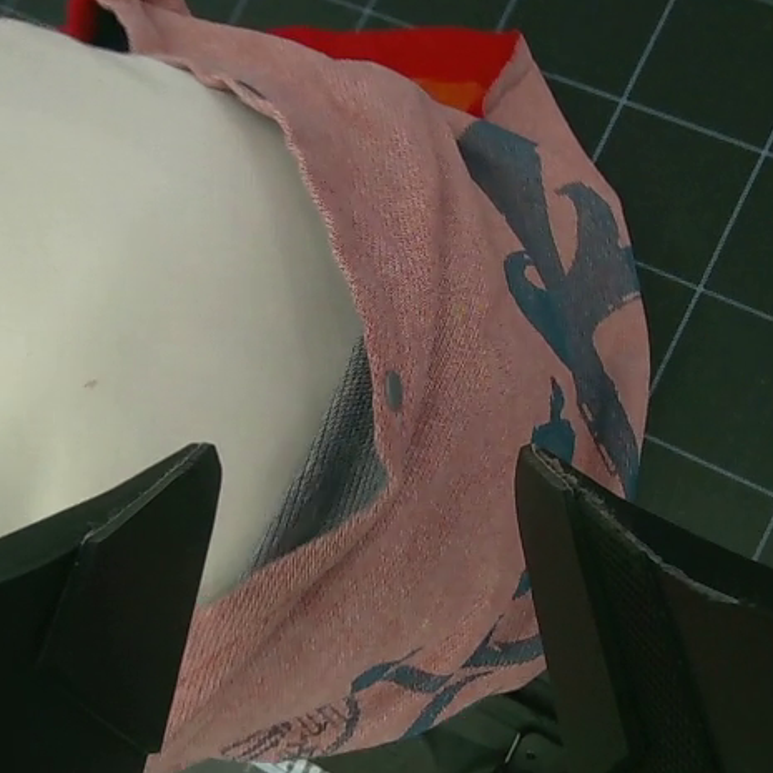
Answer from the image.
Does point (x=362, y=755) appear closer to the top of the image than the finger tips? no
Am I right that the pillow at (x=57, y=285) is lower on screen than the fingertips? no
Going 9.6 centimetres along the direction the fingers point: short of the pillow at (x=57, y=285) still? no
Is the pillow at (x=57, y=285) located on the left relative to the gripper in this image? yes
